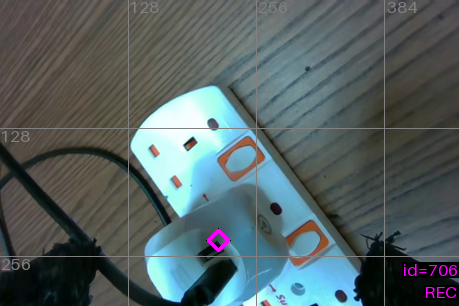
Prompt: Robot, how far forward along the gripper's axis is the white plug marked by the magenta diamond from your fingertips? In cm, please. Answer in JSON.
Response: {"result_cm": 2}

